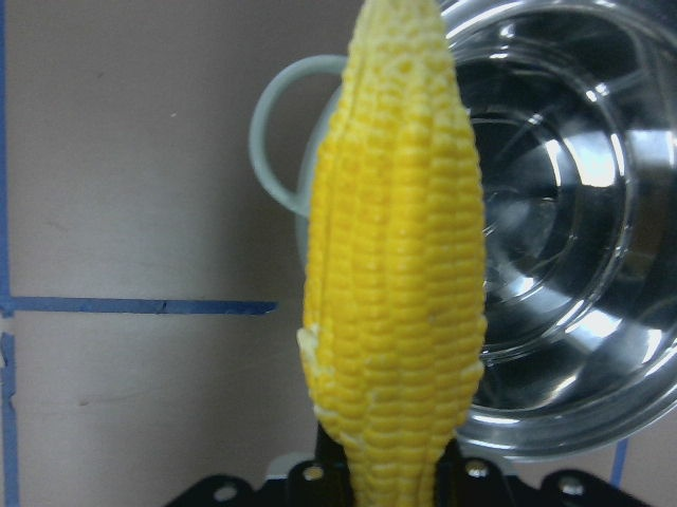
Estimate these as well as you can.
- Which object has the greater depth, the point at 346,134 or the point at 107,254?
[A] the point at 346,134 [B] the point at 107,254
- B
- What is the depth value of the point at 454,20?
[A] 0.22 meters [B] 0.07 meters [C] 0.12 meters
- A
- From where this photo was taken, how far away is the point at 404,385?
[A] 0.01 meters [B] 0.03 meters [C] 0.06 meters [D] 0.12 meters
- D
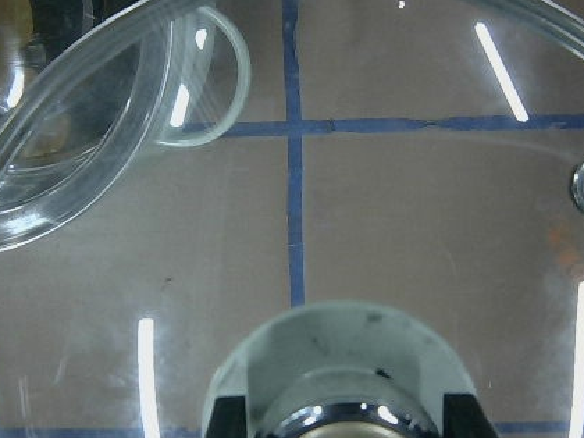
- What is the depth value of the point at 259,253?
[A] 0.11 meters [B] 0.23 meters [C] 0.46 meters
- C
- From where this photo was taken, how far away is the point at 89,231?
[A] 0.45 meters [B] 0.28 meters
- A
